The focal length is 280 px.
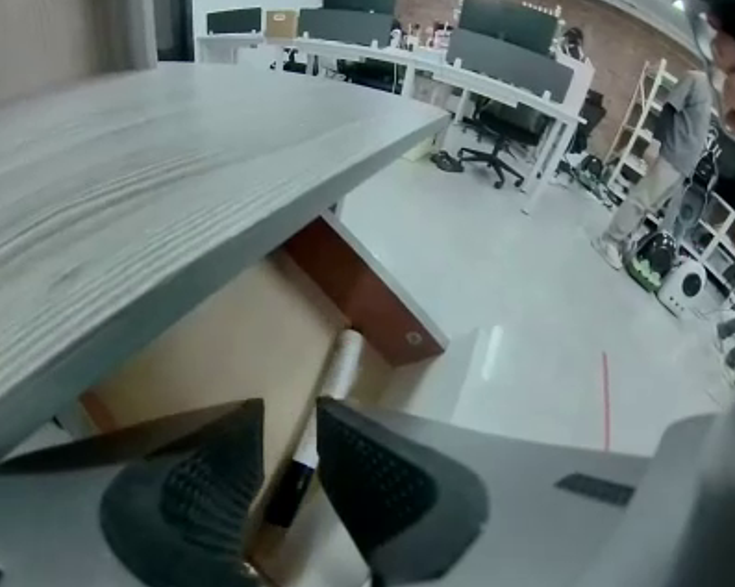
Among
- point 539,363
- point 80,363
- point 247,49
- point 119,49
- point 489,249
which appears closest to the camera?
point 80,363

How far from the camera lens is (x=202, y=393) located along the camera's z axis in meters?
0.146

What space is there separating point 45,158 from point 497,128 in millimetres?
2550

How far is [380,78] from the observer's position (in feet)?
6.813

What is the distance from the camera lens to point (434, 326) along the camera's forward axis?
0.208m

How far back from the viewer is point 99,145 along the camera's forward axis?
0.195 feet

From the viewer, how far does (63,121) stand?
6.6cm

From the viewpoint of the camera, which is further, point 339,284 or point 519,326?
point 519,326

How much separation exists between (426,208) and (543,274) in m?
0.737

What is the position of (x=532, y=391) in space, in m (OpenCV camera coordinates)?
(0.600, 0.351, 0.973)

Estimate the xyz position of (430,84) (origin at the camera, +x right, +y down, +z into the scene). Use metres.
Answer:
(0.543, -1.501, 1.773)

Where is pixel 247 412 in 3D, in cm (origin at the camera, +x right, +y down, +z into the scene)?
(-4.4, 4.8, 9.8)

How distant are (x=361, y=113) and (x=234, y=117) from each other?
0.074m

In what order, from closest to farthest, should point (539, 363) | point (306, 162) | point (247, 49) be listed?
point (306, 162)
point (539, 363)
point (247, 49)

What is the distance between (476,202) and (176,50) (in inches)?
128.12

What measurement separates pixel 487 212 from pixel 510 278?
63.0 centimetres

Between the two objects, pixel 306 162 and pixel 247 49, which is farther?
pixel 247 49

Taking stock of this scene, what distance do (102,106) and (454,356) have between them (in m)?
0.269

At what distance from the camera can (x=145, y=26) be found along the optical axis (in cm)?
15.9

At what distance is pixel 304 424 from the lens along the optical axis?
0.582ft

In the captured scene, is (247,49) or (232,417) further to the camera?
(247,49)

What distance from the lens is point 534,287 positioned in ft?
4.496

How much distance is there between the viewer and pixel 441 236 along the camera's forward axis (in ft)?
4.784
